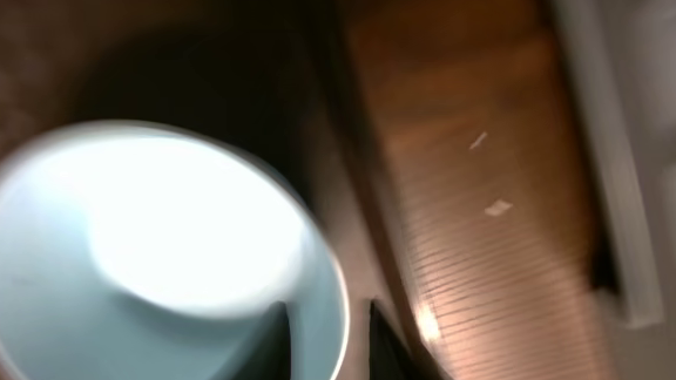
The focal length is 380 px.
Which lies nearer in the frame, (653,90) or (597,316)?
(653,90)

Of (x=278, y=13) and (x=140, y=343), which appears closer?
(x=278, y=13)

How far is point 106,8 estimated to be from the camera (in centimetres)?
13.6

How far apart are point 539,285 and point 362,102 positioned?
0.364 feet

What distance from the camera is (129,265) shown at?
15.8cm

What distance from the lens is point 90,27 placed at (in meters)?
0.138

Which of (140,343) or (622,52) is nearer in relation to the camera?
(622,52)

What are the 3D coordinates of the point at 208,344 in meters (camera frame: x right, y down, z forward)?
(-0.057, 0.068, 0.163)

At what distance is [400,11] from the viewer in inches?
5.39

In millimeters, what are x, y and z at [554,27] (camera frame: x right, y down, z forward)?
(77, -58, 139)

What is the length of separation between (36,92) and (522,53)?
0.187 meters

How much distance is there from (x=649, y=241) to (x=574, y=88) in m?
0.072

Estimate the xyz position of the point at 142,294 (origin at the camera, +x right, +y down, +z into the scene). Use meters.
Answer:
(-0.086, 0.046, 0.162)

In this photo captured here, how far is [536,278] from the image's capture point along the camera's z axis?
167 millimetres

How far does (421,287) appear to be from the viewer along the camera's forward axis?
0.169 meters

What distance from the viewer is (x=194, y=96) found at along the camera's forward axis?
14.5cm

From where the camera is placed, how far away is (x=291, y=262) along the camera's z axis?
15.7 centimetres

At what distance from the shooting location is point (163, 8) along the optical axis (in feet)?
0.446

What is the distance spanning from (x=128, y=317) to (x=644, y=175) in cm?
21.9

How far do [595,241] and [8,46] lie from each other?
24.7 centimetres

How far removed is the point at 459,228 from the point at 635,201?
0.225ft
